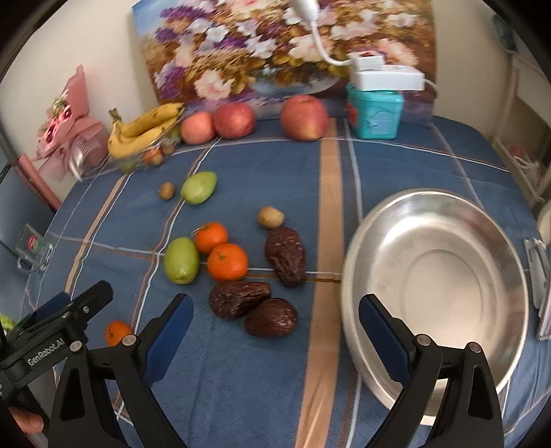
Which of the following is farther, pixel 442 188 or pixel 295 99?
pixel 295 99

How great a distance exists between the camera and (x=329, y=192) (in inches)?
9.34

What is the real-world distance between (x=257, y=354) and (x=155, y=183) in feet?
1.059

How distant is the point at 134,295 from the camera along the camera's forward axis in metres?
0.214

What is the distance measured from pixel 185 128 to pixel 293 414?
1.475ft

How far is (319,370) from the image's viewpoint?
14.7 cm

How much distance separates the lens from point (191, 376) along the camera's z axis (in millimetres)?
157

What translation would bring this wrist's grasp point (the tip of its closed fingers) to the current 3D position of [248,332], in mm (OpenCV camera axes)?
(-23, 46, 38)

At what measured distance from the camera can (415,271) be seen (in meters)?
0.175

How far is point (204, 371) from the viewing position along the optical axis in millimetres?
159

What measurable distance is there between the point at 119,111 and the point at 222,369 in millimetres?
717

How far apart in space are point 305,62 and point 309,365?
43.3cm

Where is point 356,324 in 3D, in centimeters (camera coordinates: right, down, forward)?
(6.0, 6.5, 13.9)

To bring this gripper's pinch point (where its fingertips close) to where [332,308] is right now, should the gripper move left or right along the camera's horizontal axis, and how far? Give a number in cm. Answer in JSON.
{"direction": "right", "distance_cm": 5.0}

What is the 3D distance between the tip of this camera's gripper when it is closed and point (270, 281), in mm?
71

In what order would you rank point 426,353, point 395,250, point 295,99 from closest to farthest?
point 426,353
point 395,250
point 295,99

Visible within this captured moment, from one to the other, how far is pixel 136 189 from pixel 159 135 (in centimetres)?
11.3

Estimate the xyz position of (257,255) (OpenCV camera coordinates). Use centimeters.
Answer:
(-1.8, 2.0, 21.7)

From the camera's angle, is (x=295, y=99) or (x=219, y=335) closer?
(x=219, y=335)

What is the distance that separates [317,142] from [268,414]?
1.134 feet

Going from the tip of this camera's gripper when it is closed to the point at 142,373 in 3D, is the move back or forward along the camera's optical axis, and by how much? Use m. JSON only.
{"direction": "back", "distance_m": 0.078}

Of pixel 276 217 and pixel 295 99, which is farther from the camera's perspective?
pixel 295 99

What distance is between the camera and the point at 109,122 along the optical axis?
45.5 cm

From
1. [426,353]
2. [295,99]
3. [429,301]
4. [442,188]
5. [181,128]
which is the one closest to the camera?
[426,353]

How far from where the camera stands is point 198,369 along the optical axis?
0.161 meters

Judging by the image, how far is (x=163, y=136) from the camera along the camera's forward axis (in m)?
0.327

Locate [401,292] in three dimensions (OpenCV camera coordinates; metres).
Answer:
(0.119, 0.053, 0.168)
